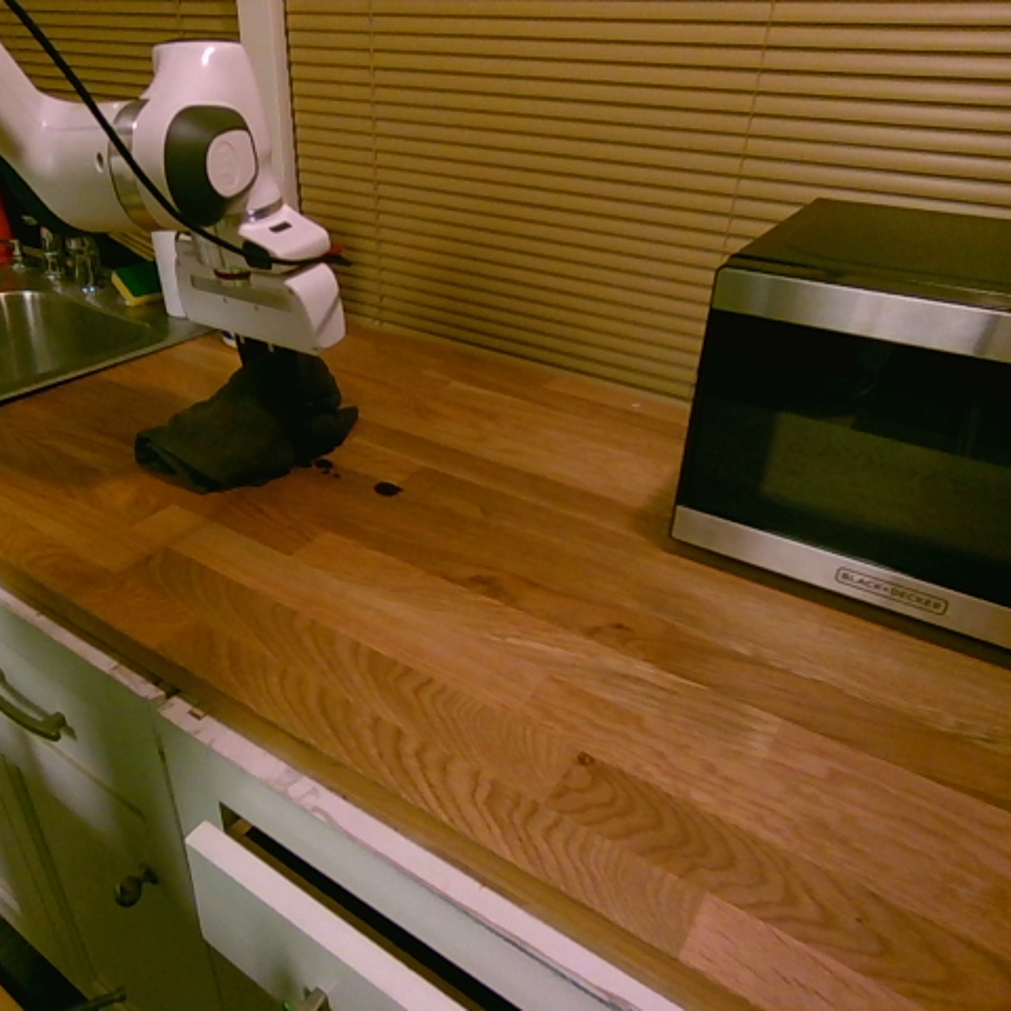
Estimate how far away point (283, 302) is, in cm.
73.6
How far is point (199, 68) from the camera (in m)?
0.629
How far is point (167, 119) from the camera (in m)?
0.587
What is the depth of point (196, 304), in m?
0.821
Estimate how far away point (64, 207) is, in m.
0.634
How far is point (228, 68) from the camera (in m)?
0.647
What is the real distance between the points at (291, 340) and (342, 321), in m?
0.050
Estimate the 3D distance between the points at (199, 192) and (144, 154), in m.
0.043
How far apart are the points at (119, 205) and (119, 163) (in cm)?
3.2
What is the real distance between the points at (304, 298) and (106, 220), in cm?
16.3
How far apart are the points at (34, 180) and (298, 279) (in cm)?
20.8
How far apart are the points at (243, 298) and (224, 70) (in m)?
0.191
